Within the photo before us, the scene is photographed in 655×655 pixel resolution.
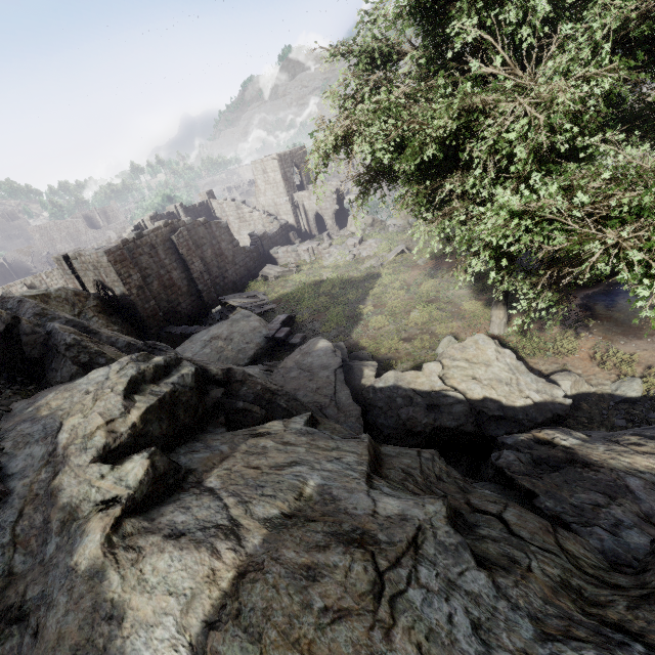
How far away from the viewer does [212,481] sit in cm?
410

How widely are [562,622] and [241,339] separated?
1667cm

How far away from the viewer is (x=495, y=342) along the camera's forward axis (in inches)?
372

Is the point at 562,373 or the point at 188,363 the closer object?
the point at 188,363

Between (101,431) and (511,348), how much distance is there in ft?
40.2

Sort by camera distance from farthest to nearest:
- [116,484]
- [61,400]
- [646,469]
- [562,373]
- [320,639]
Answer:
1. [562,373]
2. [61,400]
3. [646,469]
4. [116,484]
5. [320,639]

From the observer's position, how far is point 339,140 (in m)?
7.82

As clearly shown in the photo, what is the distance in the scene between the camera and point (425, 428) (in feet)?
28.9

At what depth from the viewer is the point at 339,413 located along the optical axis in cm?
948

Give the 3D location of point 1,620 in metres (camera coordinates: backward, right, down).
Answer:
(-2.95, -2.93, 2.64)

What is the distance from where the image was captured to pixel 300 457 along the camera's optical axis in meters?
4.24

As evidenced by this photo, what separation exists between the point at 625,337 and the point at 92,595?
1478 centimetres

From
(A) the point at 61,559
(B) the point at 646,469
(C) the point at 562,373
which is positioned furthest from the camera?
(C) the point at 562,373

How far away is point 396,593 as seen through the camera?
7.73ft

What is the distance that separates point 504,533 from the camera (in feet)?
10.6

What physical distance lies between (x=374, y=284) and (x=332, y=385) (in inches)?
460

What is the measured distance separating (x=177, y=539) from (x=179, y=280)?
2403 centimetres

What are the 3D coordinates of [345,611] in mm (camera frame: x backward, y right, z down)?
(-2293, 125, 1988)

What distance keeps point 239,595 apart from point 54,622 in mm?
1668

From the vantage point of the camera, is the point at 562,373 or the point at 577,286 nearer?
the point at 562,373

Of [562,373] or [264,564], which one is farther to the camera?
[562,373]

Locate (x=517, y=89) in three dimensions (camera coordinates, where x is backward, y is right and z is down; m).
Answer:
(-5.38, 3.12, -3.91)

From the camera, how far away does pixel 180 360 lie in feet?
23.9
